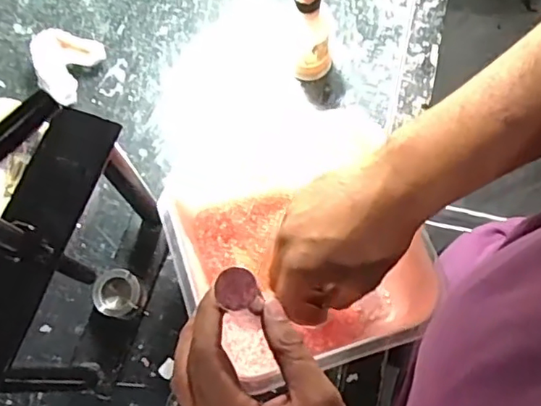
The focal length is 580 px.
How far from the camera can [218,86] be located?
54.9 cm

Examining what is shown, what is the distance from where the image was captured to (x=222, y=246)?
48.5 centimetres

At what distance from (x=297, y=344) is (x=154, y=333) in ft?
0.588

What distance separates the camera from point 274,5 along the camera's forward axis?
1.875ft

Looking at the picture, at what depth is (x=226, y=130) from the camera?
1.758 ft

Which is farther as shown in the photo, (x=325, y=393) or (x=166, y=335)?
(x=166, y=335)

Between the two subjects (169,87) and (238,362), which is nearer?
(238,362)

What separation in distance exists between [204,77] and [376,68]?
0.163 meters

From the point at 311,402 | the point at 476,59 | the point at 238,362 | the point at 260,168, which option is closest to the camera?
the point at 311,402

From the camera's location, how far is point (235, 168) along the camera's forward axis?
0.526 meters

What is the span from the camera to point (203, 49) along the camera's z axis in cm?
55.8

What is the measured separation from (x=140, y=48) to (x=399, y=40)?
0.248 m

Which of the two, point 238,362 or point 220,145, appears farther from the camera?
point 220,145

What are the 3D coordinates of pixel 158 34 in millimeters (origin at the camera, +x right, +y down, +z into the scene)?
(-109, -164, 561)

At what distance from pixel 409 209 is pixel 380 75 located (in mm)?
220

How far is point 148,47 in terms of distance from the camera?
0.556m

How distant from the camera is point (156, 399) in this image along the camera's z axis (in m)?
0.459

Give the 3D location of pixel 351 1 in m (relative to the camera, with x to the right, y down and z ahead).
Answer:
(0.080, -0.197, 0.566)

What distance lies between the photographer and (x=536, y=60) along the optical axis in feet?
1.046

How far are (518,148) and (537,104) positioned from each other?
2.8 cm

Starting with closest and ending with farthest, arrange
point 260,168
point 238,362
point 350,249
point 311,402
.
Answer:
point 311,402
point 350,249
point 238,362
point 260,168

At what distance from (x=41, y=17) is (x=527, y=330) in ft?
1.738

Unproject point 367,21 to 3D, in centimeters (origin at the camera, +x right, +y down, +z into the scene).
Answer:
(9.4, -17.6, 55.8)
